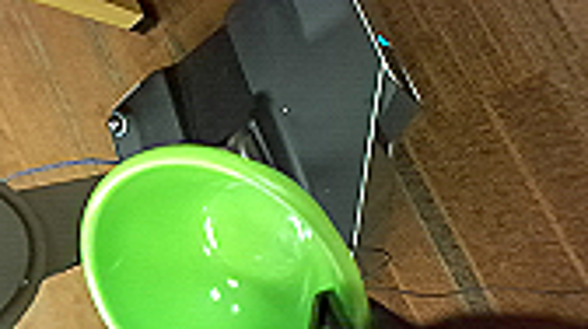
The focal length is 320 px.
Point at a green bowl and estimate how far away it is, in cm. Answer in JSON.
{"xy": [211, 246], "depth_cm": 17.3}
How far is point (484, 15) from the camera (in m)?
0.648
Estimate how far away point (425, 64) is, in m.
0.706
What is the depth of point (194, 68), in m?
0.695
